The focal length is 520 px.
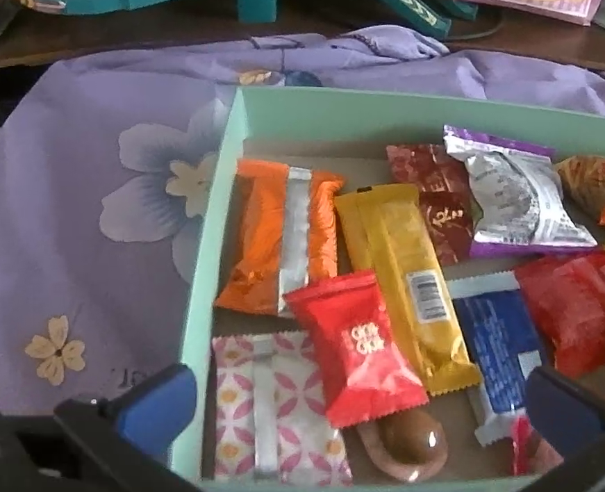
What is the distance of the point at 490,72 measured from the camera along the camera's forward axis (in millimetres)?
419

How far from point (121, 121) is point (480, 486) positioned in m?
0.343

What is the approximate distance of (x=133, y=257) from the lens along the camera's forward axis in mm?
296

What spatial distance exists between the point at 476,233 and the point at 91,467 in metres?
0.243

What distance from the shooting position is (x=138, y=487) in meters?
0.068

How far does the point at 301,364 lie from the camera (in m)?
0.244

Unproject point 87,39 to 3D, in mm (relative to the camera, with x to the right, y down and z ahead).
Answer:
(-220, -204, 456)

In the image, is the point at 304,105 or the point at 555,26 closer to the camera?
the point at 304,105

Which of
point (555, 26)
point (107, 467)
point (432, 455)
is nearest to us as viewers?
point (107, 467)

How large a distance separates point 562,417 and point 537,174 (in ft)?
0.717

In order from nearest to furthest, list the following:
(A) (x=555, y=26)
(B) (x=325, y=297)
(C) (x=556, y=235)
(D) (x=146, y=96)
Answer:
(B) (x=325, y=297)
(C) (x=556, y=235)
(D) (x=146, y=96)
(A) (x=555, y=26)

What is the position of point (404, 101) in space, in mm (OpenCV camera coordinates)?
(64, -93, 316)

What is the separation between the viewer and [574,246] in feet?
0.929

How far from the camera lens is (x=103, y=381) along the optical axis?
246 millimetres

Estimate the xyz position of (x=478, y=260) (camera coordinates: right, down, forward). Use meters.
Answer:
(0.105, 0.009, 0.297)

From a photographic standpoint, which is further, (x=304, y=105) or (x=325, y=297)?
(x=304, y=105)

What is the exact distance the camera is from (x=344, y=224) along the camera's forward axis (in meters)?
0.299

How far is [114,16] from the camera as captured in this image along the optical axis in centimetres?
47.6

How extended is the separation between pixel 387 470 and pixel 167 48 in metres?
0.393

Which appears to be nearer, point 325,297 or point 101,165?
point 325,297

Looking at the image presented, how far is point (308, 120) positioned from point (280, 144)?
2.6 centimetres

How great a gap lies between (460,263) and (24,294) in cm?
26.3

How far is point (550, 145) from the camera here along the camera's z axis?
334 millimetres
